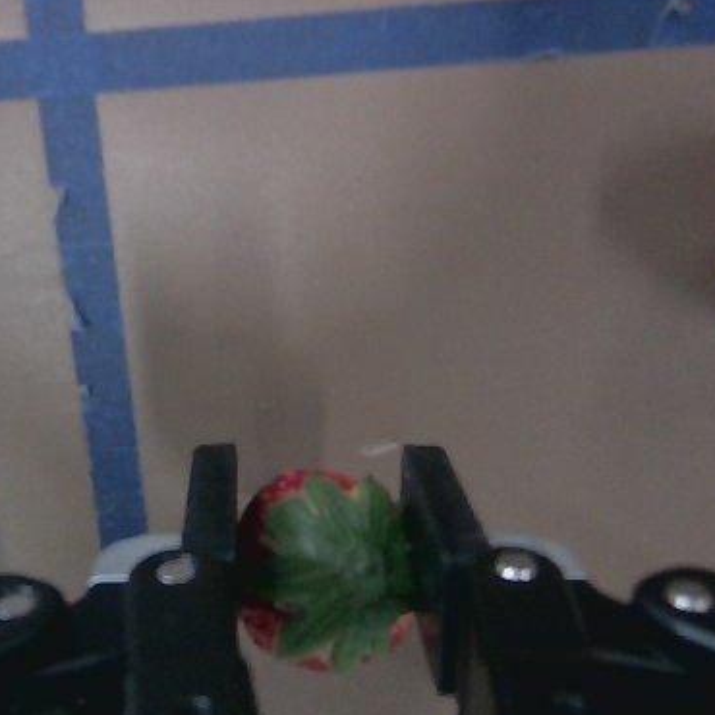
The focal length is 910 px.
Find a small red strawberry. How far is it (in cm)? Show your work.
Position in the image: (319, 572)
Opposite edges: (326, 472), (326, 669)
Apparent span = 669 - 472 = 197 px
Real span ~ 3.0 cm
Distance from the camera = focal length * real span / apparent span = 910 * 3.0 / 197 = 13.9 cm
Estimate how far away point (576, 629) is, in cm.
9.8
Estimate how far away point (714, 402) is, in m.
0.198
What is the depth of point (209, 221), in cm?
19.3
